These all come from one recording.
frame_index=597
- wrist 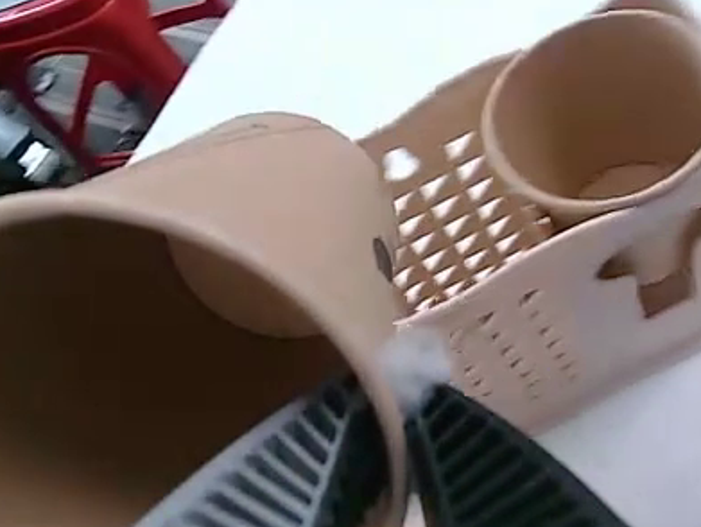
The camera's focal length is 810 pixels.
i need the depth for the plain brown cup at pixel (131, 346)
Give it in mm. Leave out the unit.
174
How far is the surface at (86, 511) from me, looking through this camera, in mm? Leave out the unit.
153
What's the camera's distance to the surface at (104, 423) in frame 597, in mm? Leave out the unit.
164
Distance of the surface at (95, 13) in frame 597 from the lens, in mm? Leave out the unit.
1172
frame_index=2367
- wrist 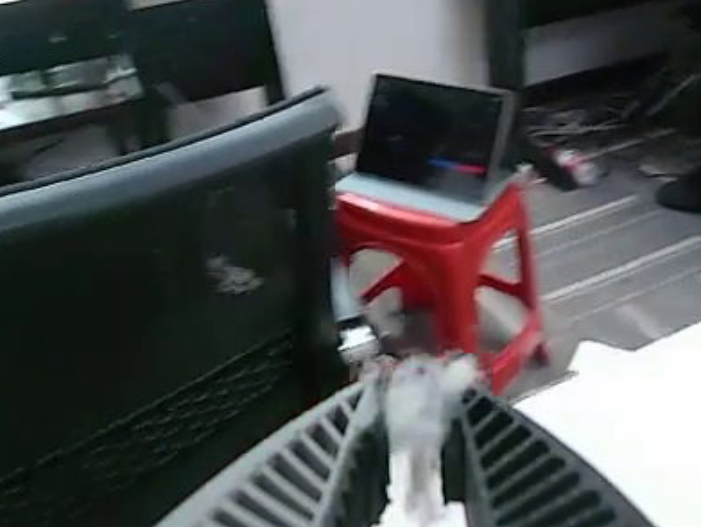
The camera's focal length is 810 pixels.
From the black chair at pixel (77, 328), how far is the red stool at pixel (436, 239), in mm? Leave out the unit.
761
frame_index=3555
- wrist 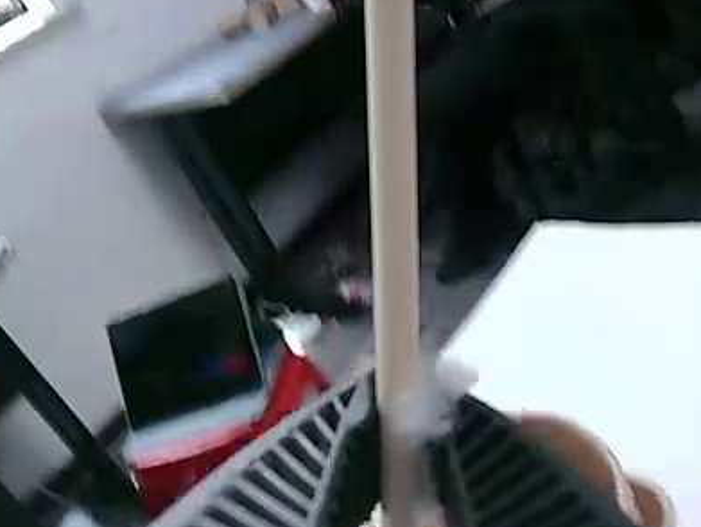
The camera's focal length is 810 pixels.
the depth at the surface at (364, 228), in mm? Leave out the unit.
2510
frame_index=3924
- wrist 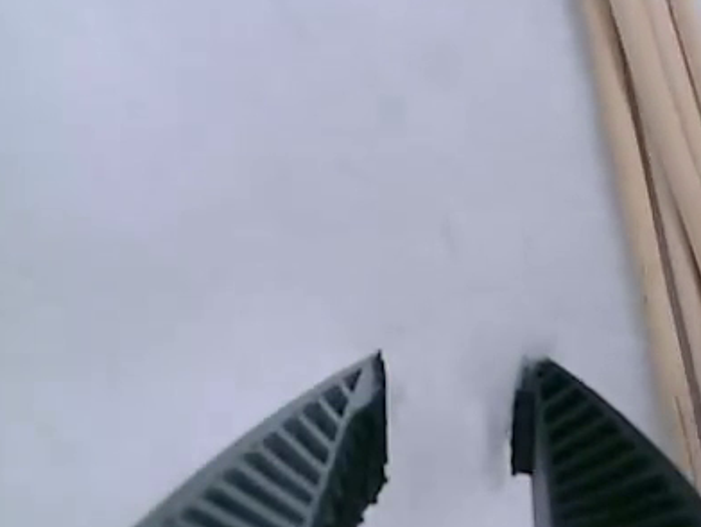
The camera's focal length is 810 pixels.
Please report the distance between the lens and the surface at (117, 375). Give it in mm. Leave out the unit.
194
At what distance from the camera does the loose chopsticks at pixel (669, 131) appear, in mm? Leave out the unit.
158
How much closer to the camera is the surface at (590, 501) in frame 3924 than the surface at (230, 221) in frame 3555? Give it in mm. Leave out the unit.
2086
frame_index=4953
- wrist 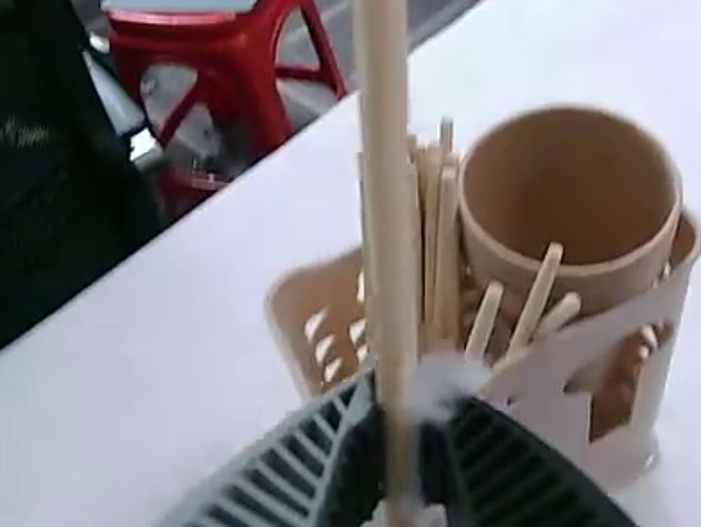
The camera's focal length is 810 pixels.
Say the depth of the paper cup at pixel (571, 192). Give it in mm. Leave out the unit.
312
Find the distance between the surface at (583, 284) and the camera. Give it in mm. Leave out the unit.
247
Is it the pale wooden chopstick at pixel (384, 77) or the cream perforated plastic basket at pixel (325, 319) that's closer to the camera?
pale wooden chopstick
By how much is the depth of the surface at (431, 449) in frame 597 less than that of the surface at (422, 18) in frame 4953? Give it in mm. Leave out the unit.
1770
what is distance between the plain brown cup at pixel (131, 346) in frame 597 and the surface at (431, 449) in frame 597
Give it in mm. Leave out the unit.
82
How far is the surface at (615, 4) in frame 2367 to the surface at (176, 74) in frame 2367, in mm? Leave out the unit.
1203
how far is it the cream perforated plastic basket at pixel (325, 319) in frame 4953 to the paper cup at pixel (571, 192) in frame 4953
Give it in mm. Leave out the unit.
108
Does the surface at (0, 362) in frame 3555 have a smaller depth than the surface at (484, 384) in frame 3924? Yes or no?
No
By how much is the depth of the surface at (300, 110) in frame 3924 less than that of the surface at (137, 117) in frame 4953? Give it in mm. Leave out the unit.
653
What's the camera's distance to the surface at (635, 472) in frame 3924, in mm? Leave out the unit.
101
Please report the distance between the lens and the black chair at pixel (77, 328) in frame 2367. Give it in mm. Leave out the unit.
521
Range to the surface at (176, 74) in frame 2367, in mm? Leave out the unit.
1739
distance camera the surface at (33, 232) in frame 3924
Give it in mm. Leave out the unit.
189
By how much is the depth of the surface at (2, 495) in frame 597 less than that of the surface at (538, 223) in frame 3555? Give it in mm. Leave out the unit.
1957
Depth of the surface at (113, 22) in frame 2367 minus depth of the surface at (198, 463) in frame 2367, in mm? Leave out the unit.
407
